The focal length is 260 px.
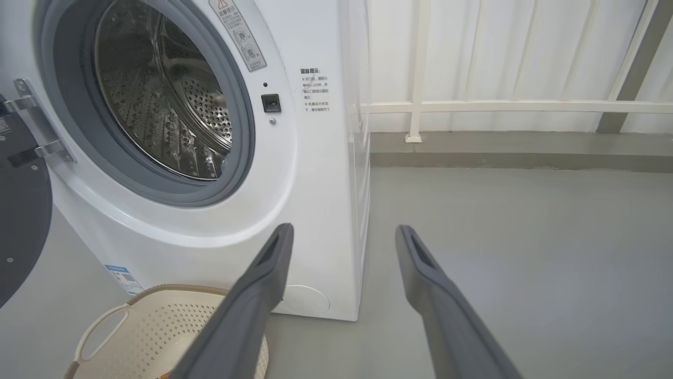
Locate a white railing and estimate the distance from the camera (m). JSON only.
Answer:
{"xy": [499, 106], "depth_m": 0.952}

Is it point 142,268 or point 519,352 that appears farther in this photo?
point 142,268

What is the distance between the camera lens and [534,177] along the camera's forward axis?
35.82 inches

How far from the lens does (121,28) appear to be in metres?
0.432

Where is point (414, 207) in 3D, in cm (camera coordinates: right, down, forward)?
(25.4, 6.0, 81.9)

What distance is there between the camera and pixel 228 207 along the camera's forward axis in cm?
41.7

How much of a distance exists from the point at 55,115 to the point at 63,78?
0.214 feet

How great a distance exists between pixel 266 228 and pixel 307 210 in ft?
0.251

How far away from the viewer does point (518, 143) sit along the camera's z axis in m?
1.036

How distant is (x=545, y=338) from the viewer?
45.9 cm

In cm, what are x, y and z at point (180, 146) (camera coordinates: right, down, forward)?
(-33.0, -9.2, 54.7)

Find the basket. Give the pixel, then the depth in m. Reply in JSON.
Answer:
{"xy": [157, 315], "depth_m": 0.492}

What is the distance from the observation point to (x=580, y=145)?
0.993 m

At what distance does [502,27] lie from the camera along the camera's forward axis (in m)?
0.841

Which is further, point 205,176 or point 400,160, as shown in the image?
point 400,160

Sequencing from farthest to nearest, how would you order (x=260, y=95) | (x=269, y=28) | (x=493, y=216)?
1. (x=493, y=216)
2. (x=260, y=95)
3. (x=269, y=28)

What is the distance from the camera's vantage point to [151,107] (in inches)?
21.01

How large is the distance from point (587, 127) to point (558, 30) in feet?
1.482

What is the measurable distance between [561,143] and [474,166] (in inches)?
15.32
